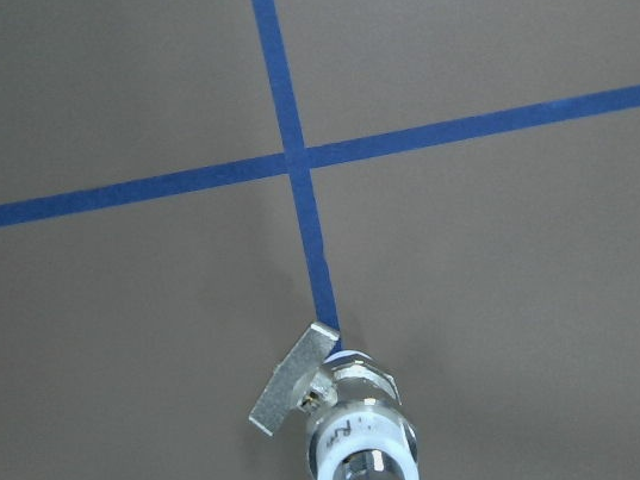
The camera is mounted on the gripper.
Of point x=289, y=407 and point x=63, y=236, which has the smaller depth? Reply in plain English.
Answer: Of point x=289, y=407 and point x=63, y=236, the lower depth value goes to point x=289, y=407.
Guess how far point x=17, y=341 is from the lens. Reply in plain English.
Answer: Measured from the camera, point x=17, y=341 is 264 millimetres away.
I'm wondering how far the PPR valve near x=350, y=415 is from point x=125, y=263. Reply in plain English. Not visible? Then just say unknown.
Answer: The straight-line distance between point x=125, y=263 and the PPR valve near x=350, y=415 is 133 millimetres.
